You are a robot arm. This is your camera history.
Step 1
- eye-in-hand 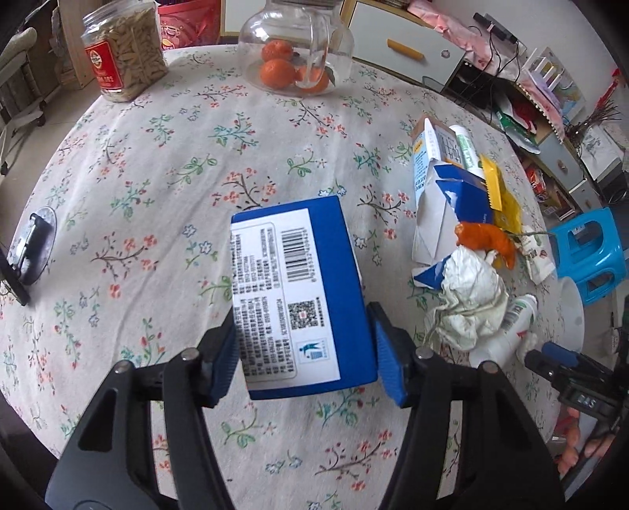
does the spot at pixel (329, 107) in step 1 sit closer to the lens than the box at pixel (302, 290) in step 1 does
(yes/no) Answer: no
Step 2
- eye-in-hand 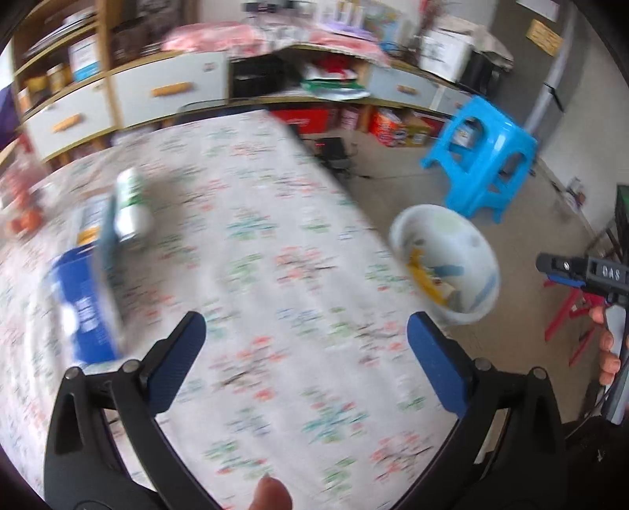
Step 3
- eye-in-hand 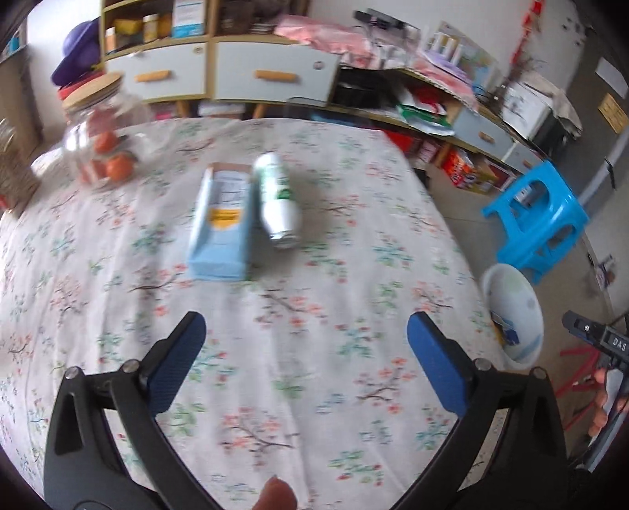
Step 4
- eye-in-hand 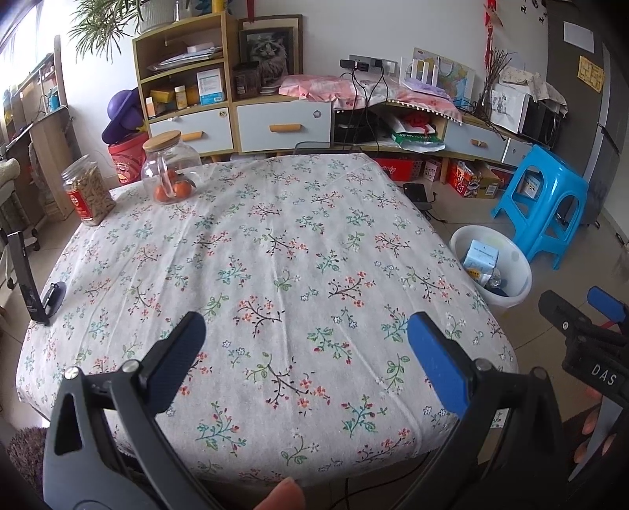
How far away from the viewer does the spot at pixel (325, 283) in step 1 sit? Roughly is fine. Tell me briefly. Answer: Roughly 104 millimeters from the viewpoint.
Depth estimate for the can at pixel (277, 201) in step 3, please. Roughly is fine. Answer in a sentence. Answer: It's about 220 millimeters away.
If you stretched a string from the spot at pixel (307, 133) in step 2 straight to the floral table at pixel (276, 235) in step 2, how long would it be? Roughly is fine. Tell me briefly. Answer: 876 millimeters
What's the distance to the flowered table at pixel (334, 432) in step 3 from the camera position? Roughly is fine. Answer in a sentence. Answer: It's 146 millimeters away.
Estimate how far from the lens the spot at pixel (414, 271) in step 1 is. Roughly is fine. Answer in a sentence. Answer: The spot at pixel (414, 271) in step 1 sits about 176 millimeters away.
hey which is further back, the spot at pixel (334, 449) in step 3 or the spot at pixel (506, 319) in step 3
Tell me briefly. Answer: The spot at pixel (506, 319) in step 3, I'd say.
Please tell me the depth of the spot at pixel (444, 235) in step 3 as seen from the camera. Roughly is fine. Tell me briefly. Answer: About 294 millimeters.
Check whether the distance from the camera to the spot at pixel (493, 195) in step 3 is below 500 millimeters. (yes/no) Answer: no
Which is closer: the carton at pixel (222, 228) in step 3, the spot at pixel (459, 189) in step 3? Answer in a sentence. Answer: The carton at pixel (222, 228) in step 3 sits closer.
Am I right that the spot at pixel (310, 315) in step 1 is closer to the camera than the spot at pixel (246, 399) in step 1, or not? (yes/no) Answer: yes
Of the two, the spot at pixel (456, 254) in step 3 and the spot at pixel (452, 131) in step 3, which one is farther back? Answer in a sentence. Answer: The spot at pixel (452, 131) in step 3 is farther.
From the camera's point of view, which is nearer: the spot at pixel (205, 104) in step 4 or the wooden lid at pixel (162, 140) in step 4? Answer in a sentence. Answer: The wooden lid at pixel (162, 140) in step 4 sits closer.
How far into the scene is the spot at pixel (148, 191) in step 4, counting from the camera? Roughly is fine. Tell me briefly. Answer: 405 millimeters, roughly.
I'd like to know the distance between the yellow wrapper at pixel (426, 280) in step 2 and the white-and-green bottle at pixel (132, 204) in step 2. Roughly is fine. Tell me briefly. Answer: Best guess: 398 millimeters.
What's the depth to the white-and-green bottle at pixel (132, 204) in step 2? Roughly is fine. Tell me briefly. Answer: About 199 millimeters from the camera.
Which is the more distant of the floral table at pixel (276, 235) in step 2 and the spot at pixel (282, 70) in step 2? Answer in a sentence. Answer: My answer is the spot at pixel (282, 70) in step 2.
